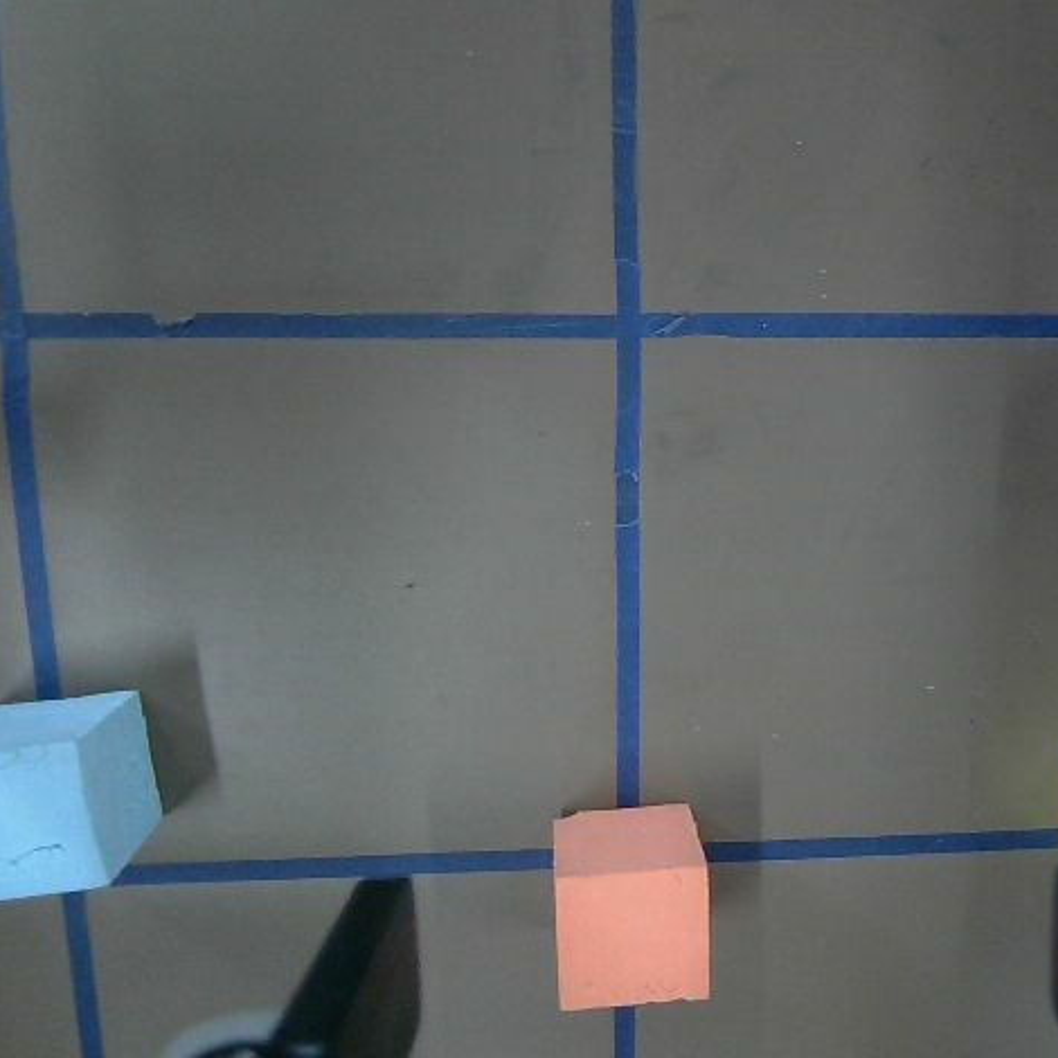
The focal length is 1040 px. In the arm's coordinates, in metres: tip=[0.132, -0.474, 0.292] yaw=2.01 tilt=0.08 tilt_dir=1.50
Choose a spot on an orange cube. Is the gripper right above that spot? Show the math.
Orange cube: pixel (633, 906)
Spot straight below the gripper: (634, 563)
Error right in the picture: about -0.006 m
Error up in the picture: about -0.130 m
Picture right, in the arm's axes = (cos(yaw), sin(yaw)) = (cos(2.01), sin(2.01)) = (-0.425, 0.905)
Picture up, in the arm's axes = (-sin(yaw), cos(yaw)) = (-0.905, -0.425)
Move = error right * picture right + error up * picture up = -0.006 * (-0.425, 0.905) + (-0.130) * (-0.905, -0.425) = (0.120, 0.050) m
Target = tip + move = (0.132, -0.474) + (0.120, 0.050) = (0.252, -0.424) m
Distance to move = sqrt(0.120^2 + 0.050^2) = 0.130 m
Lined up (within 0.02 m)? 0.130 >= 0.02, so no
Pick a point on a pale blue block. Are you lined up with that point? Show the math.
Pale blue block: pixel (43, 788)
Spot straight below the gripper: (634, 563)
Error right in the picture: about -0.226 m
Error up in the picture: about -0.069 m
Picture right, in the arm's axes = (cos(yaw), sin(yaw)) = (cos(2.01), sin(2.01)) = (-0.425, 0.905)
Picture up, in the arm's axes = (-sin(yaw), cos(yaw)) = (-0.905, -0.425)
Move = error right * picture right + error up * picture up = -0.226 * (-0.425, 0.905) + (-0.069) * (-0.905, -0.425) = (0.158, -0.175) m
Target = tip + move = (0.132, -0.474) + (0.158, -0.175) = (0.290, -0.649) m
Distance to move = sqrt(0.158^2 + (-0.175)^2) = 0.236 m
Lined up (within 0.02 m)? 0.236 >= 0.02, so no
